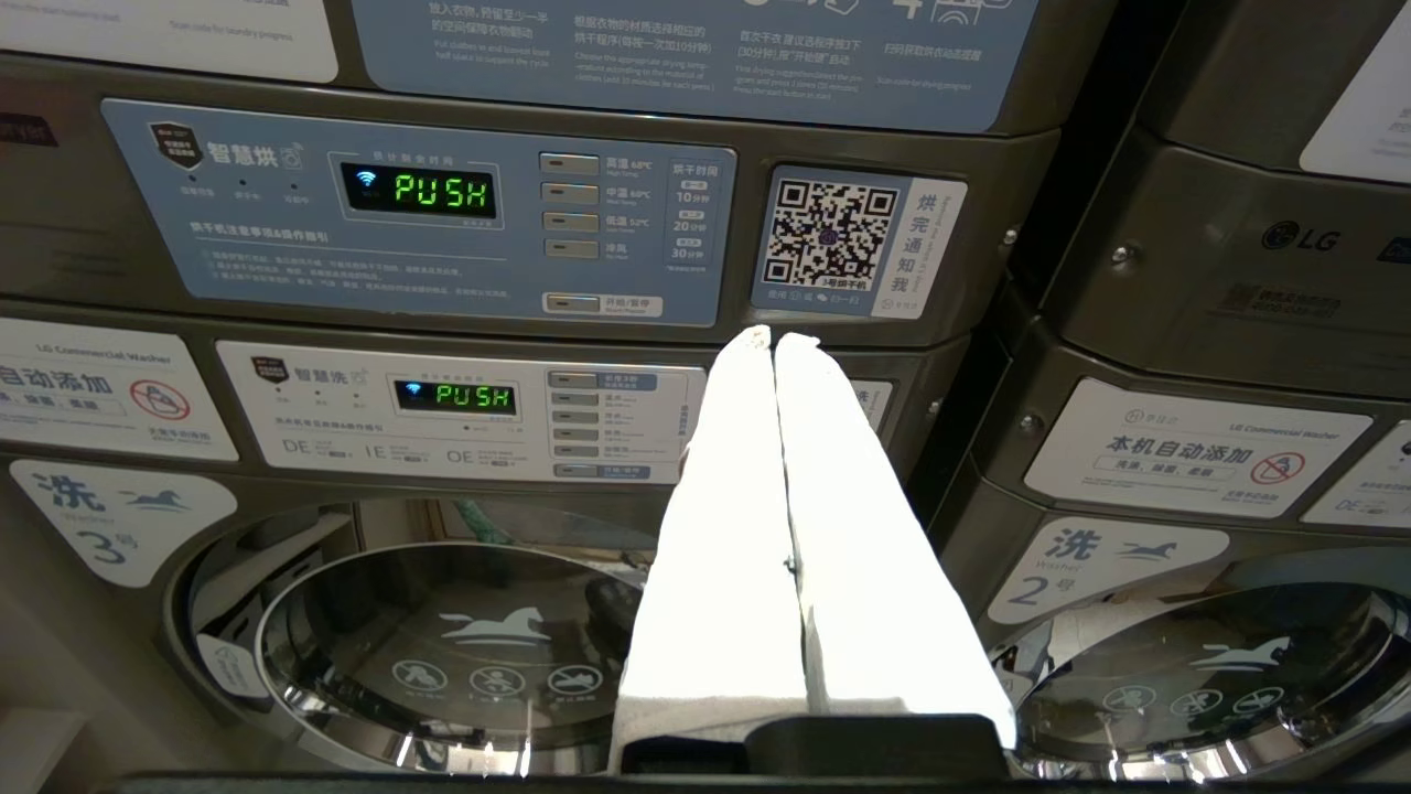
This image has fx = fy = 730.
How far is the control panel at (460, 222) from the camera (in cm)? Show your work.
Physical span ≈ 28.0 cm
Edges: (144, 197), (724, 244)
Span in pixels = √((724 - 144)² + (244 - 197)²) = 582 px
Depth = focal length · physical span / span in pixels = 730 · 28.0 / 582 = 35.1 cm
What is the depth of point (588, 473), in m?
0.487
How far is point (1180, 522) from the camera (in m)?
0.544
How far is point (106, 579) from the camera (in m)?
0.591
